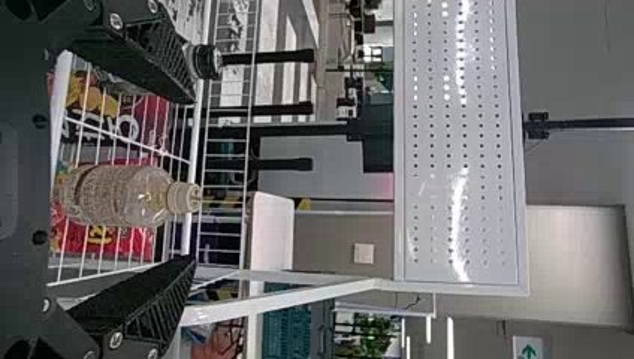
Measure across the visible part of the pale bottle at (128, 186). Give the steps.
Physical span ≈ 5.7 cm
Edge pixels: (128, 165), (128, 226)
Span in the image = 226 - 165 = 61 px
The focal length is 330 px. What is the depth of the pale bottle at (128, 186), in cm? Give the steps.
Distance from the camera = focal length × physical span / span in the image = 330 × 5.7 / 61 = 30.8 cm
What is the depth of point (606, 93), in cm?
214.8
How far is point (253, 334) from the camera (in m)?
1.209
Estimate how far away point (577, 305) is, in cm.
185.9
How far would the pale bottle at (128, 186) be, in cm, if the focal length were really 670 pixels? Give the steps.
Distance from the camera = focal length × physical span / span in the image = 670 × 5.7 / 61 = 62.6 cm
